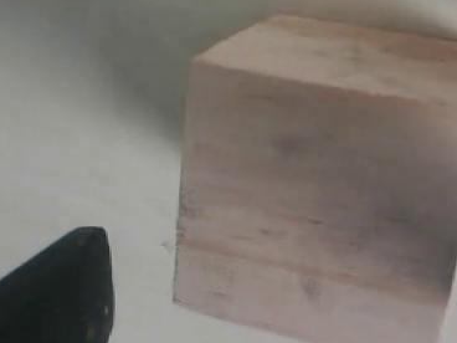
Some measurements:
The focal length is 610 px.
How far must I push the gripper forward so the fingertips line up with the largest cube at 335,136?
Roughly 0.008m

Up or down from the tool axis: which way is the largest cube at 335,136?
Up

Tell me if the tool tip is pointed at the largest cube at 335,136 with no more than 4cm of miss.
Yes

